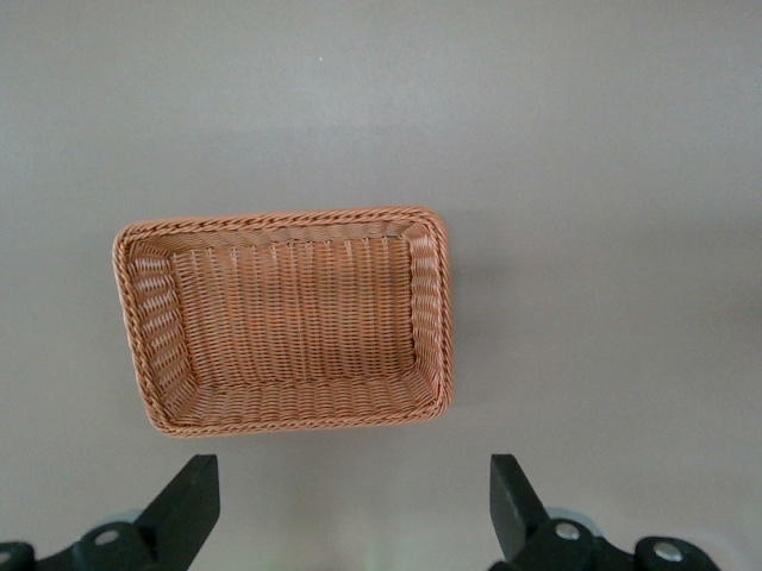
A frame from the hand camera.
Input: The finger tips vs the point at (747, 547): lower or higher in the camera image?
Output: The finger tips are higher in the camera image.
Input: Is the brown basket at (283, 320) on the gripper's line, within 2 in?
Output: Nope
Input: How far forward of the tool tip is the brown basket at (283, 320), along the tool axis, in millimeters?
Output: 387 mm or so.
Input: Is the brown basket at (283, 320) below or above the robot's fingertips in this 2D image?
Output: The brown basket at (283, 320) appears above the robot's fingertips in the 2D image.
